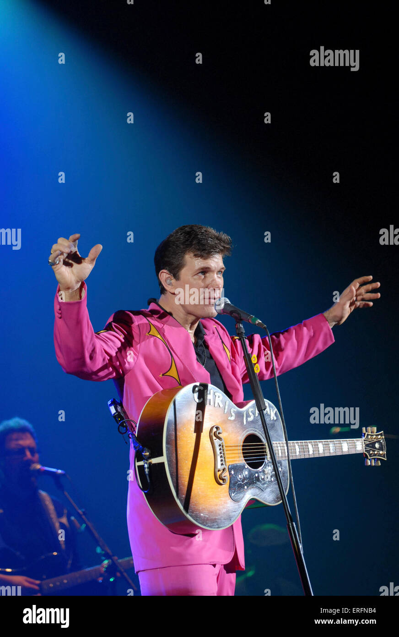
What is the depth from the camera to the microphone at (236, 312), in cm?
453.5
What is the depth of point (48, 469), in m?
6.637
